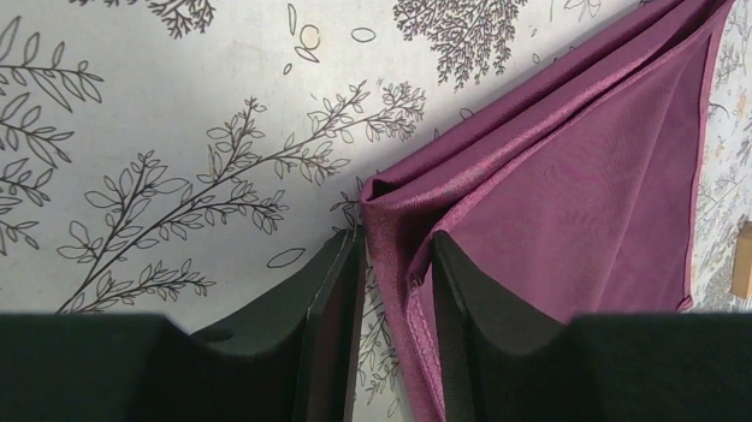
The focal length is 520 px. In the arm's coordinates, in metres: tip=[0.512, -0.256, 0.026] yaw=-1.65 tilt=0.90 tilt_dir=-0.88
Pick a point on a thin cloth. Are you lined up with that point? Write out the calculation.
Thin cloth: pixel (556, 183)
Going straight down, the gripper lands at: (393, 235)
Offset right in the picture ≈ 0.095 m
Offset up in the picture ≈ -0.007 m (measured parallel to the ground, though from here the point appears above the landing spot)
Picture right, in the arm's axes = (cos(yaw), sin(yaw)) = (cos(-1.65), sin(-1.65)) = (-0.079, -0.997)
Picture up, in the arm's axes = (-sin(yaw), cos(yaw)) = (0.997, -0.079)
Move = offset right × picture right + offset up × picture up = 0.095 × (-0.079, -0.997) + (-0.007) × (0.997, -0.079) = (-0.014, -0.094) m
Goal = tip + move = (0.512, -0.256) + (-0.014, -0.094) = (0.498, -0.350) m
Length of the move = √((-0.014)² + (-0.094)²) = 0.095 m
Lined up (within 0.02 m)? 0.095 ≥ 0.02, so no
